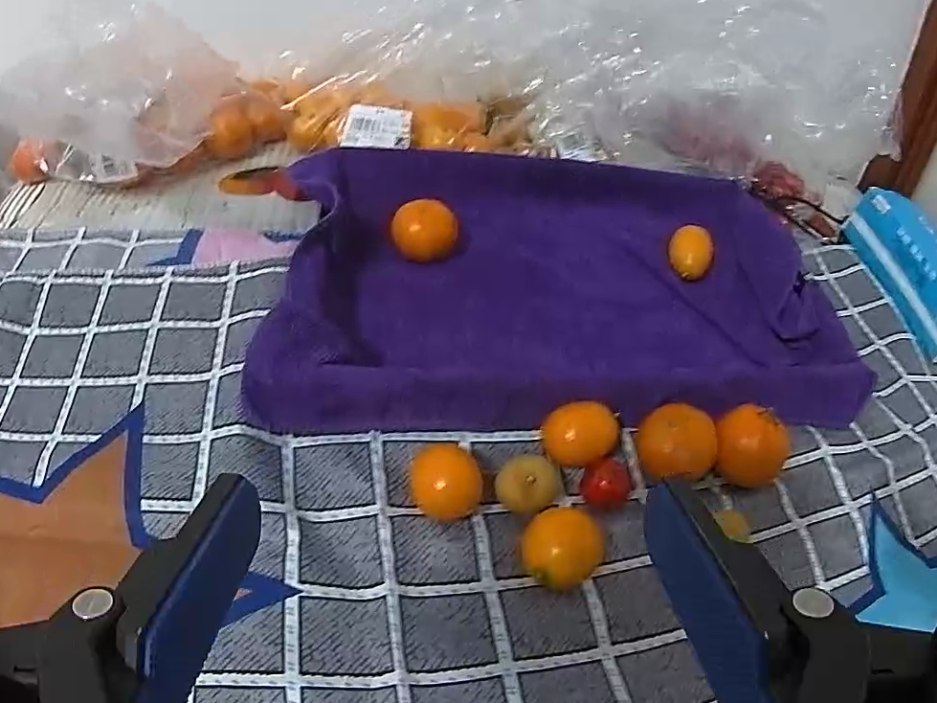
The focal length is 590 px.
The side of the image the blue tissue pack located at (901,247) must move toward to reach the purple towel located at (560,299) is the left.
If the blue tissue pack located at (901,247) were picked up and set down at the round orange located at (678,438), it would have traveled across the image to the left.
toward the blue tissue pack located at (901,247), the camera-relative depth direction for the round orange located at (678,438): farther
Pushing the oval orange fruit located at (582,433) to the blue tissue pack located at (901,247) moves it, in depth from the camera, farther
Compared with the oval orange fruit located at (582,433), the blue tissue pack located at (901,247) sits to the right in the photo.
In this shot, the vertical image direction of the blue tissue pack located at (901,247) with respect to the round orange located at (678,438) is up.
